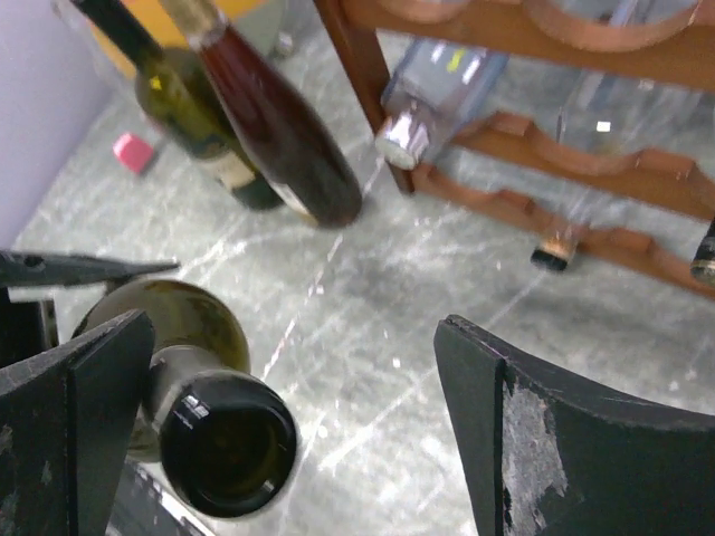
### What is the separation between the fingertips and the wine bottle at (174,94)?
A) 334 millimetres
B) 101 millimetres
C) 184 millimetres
A

